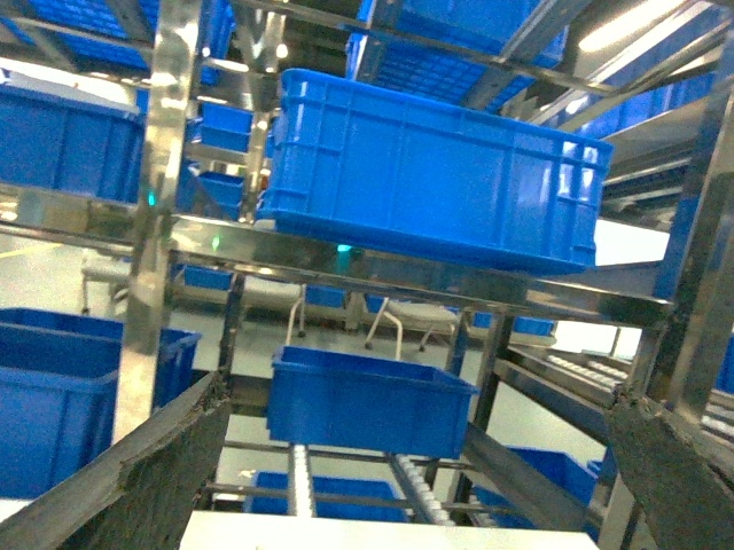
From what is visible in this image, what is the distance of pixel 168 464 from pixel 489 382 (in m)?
1.320

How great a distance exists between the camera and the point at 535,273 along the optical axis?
1.933ft

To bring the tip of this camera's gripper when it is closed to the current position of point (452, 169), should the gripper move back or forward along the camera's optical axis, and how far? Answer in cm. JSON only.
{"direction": "forward", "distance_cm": 43.4}

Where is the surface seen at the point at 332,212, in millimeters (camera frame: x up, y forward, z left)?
(81, 502, 48)

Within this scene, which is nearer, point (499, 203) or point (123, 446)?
point (123, 446)

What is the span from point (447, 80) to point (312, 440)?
0.800 meters

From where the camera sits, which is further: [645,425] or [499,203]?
[499,203]

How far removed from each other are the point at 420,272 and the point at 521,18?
0.502m

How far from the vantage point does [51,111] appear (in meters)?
0.712

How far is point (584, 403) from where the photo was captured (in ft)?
2.944

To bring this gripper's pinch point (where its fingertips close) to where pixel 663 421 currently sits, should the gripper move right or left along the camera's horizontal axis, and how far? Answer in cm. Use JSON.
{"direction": "right", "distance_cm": 4.3}

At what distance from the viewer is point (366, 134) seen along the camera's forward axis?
1.693ft

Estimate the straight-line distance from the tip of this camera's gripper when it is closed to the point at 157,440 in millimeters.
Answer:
52

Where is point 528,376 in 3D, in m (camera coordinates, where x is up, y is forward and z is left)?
(-0.220, 1.129, -0.374)

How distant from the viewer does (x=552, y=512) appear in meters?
0.813

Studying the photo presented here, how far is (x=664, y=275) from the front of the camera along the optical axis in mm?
615

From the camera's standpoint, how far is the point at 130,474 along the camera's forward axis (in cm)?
6.8

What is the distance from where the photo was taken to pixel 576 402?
92.0cm

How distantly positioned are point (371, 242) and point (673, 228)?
41.3 centimetres

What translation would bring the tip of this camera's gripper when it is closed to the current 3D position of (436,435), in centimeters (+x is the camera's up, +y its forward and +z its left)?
(-31.9, 95.2, -13.0)

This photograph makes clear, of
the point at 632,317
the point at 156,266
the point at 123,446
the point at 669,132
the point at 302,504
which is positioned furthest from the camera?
the point at 669,132

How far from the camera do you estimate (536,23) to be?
0.645 meters

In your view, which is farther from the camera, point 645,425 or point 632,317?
point 632,317

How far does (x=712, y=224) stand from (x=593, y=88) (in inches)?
13.52

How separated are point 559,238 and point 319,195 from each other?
0.968 feet

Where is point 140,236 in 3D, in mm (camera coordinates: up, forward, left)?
(53, 484, 248)

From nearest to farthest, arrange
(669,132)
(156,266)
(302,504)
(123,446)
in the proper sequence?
1. (123,446)
2. (156,266)
3. (302,504)
4. (669,132)
